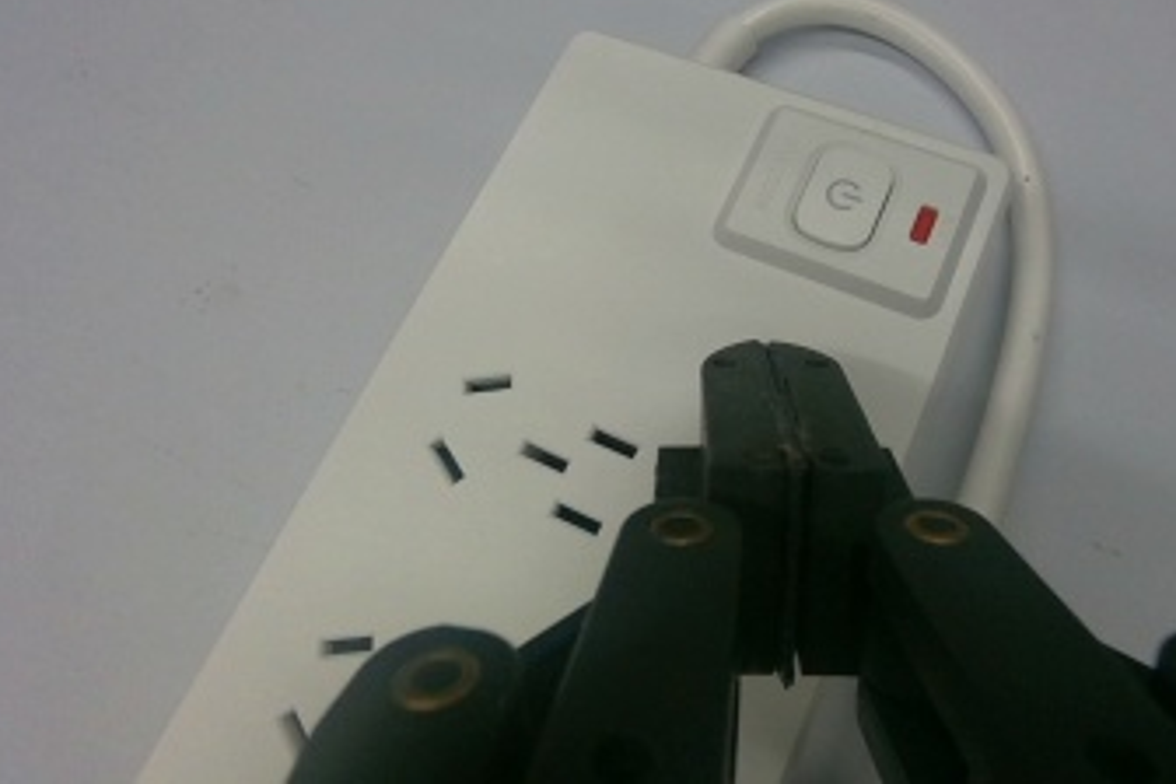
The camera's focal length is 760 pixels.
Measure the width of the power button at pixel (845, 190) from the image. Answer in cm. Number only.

1.3

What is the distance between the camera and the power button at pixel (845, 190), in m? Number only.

0.124

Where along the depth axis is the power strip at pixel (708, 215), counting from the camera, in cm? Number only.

12.7

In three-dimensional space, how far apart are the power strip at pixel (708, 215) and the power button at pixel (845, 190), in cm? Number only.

2.3

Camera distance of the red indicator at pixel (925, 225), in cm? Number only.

12.1

